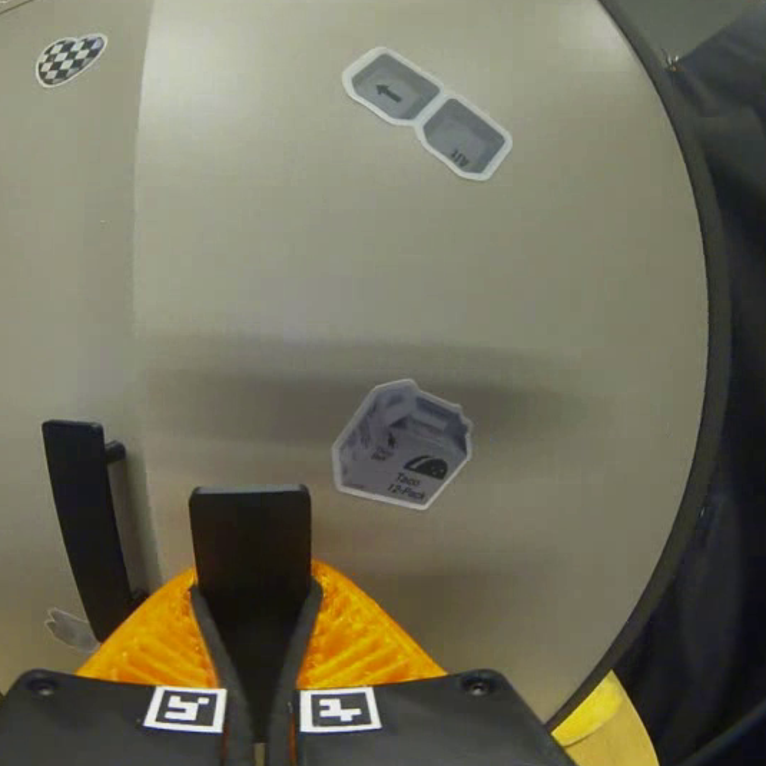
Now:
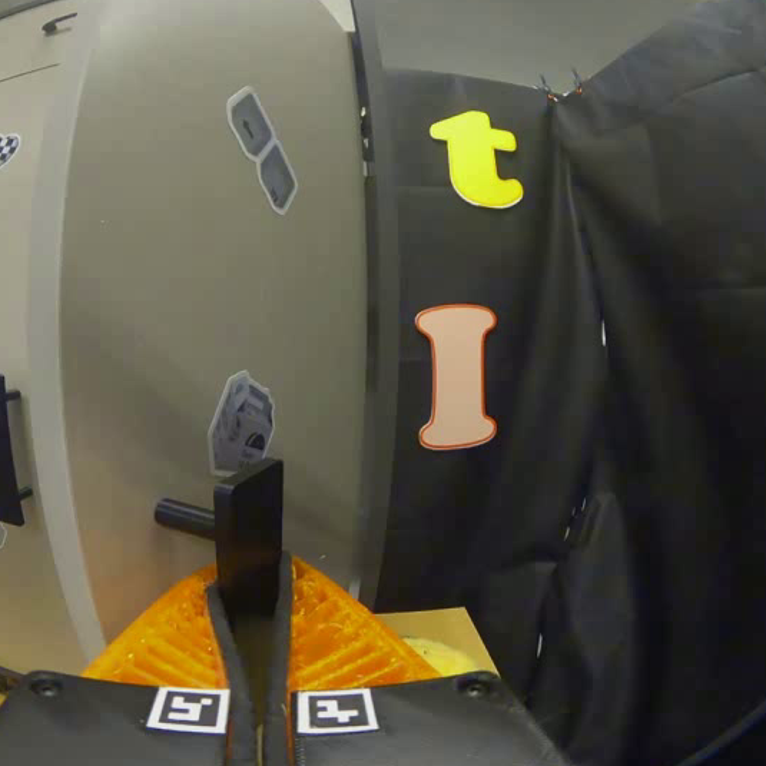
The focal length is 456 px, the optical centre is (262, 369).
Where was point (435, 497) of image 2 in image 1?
hidden
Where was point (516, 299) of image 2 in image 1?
hidden
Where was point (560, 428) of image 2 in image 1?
hidden
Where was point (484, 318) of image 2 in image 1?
hidden
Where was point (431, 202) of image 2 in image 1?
hidden
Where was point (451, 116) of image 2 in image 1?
hidden
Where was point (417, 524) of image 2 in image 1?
hidden
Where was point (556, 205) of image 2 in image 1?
hidden
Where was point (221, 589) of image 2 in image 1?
on the gripper
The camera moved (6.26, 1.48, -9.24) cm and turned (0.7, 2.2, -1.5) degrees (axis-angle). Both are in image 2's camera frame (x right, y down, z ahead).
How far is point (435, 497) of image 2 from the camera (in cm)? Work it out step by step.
Match in image 1: hidden, so can't triangulate
Estimated depth ≈ 67.9 cm
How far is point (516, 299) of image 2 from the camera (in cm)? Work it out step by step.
Match in image 1: hidden, so can't triangulate
Estimated depth ≈ 63.7 cm
